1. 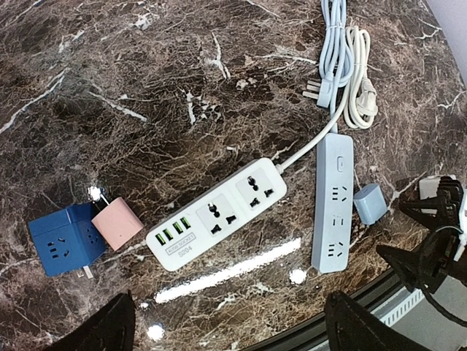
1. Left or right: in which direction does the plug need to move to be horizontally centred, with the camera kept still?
Left.
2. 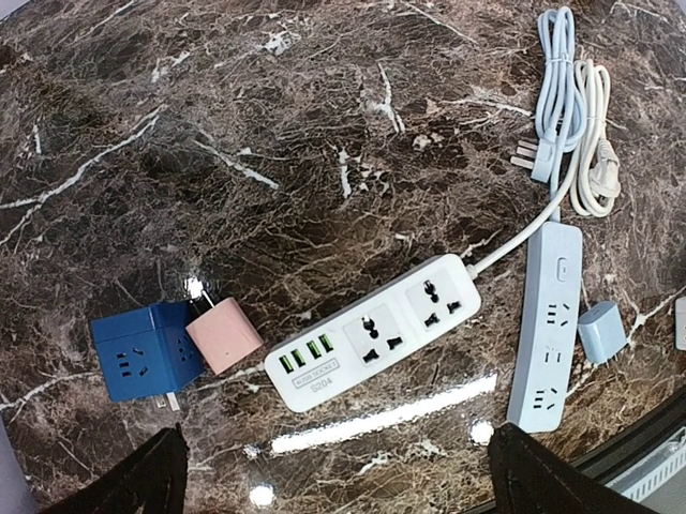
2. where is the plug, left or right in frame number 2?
Right.
